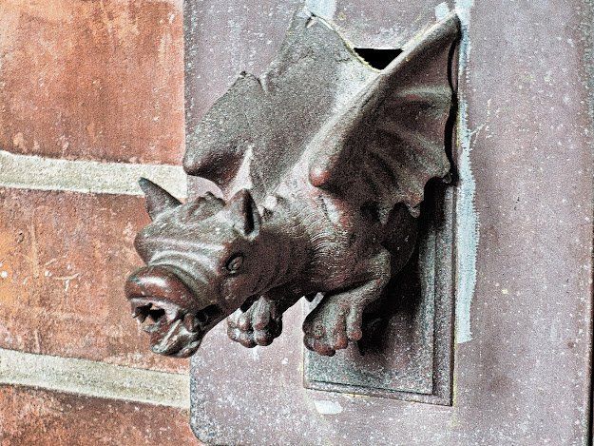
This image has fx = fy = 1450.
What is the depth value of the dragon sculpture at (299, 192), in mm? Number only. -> 511
